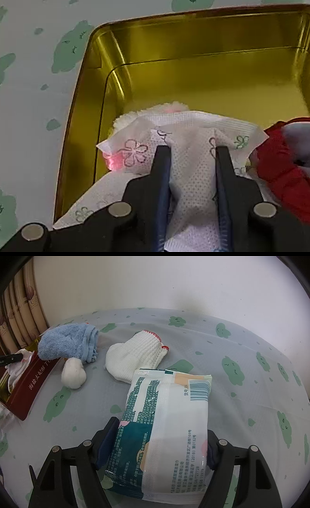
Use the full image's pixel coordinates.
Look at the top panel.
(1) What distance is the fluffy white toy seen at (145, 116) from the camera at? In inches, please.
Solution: 5.7 in.
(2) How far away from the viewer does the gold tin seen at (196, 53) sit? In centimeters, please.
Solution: 23.2 cm.
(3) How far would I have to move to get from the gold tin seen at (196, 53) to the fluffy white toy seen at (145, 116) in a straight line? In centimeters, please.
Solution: 11.1 cm.
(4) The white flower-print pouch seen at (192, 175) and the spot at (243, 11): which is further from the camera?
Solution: The spot at (243, 11).
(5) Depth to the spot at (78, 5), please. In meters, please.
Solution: 0.315 m.
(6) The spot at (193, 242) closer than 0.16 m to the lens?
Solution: Yes.
